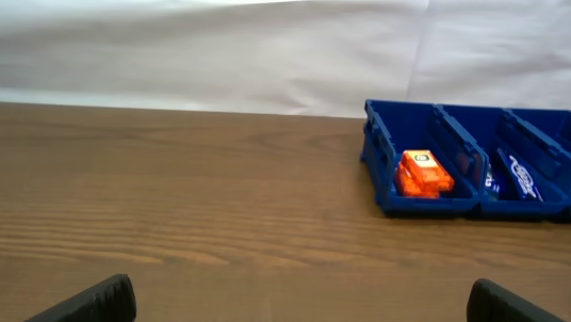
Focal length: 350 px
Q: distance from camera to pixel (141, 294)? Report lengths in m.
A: 0.286m.
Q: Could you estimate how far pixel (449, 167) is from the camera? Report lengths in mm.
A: 401mm.
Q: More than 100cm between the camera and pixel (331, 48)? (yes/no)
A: No.
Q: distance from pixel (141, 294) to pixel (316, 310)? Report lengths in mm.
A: 147mm.
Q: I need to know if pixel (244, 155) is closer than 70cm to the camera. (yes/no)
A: Yes.
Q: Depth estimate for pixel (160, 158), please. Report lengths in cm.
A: 46.9cm.
